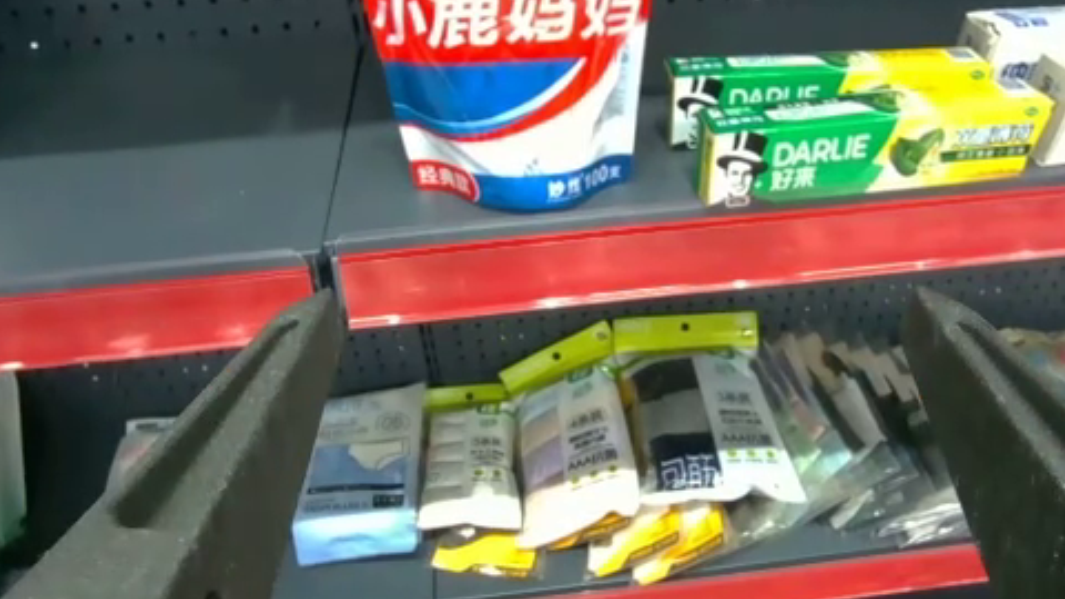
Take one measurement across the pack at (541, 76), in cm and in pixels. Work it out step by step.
True size ≈ 12.9 cm
Edge pixels: (387, 76), (640, 76)
Apparent size = 640 - 387 = 253 px
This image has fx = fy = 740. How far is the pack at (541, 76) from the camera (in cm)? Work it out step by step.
Distance = focal length × true size / apparent size = 740 × 12.9 / 253 = 37.7 cm
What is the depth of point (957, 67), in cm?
42.8
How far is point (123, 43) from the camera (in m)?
0.581
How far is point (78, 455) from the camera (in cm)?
79.6
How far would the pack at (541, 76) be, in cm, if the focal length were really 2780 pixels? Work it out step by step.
Distance = focal length × true size / apparent size = 2780 × 12.9 / 253 = 141.7 cm
